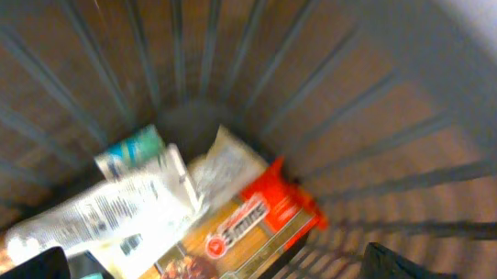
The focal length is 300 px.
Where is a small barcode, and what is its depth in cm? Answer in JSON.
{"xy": [129, 244], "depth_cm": 32.4}
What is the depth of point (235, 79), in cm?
32.3
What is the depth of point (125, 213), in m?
0.324
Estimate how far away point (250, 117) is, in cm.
34.9
